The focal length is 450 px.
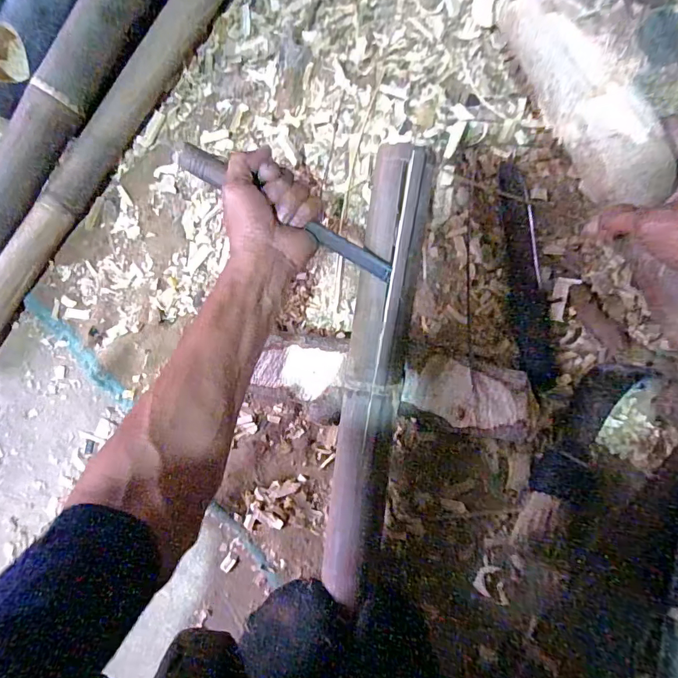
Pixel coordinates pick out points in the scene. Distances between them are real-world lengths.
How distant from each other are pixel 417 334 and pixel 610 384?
0.207 meters

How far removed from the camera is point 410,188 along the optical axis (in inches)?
16.74

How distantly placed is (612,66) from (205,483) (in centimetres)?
46.9

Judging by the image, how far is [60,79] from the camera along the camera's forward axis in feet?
1.550

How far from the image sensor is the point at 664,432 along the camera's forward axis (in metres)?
0.541

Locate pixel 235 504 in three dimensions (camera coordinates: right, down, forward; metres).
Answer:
(-0.122, 0.191, 0.499)

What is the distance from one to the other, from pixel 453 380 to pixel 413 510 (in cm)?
15.5

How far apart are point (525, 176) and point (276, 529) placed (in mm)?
495

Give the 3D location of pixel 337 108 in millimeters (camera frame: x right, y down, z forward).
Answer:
(-9, -276, 566)

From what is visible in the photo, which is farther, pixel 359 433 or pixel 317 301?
pixel 317 301

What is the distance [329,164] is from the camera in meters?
0.563

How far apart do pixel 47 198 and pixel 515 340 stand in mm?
572

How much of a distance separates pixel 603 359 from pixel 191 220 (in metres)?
0.494

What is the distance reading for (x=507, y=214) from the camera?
558 millimetres

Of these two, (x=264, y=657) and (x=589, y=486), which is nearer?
(x=264, y=657)

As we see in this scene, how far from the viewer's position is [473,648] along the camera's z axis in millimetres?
492

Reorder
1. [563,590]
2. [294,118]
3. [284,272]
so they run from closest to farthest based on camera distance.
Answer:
[284,272]
[563,590]
[294,118]

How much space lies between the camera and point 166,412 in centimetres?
30.4

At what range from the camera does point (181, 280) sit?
0.537 meters

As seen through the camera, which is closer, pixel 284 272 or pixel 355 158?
pixel 284 272

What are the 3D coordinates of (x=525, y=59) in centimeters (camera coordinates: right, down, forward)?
(16.5, -25.8, 47.0)

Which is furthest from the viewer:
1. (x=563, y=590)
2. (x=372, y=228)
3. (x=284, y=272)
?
(x=563, y=590)

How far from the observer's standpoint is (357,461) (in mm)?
446
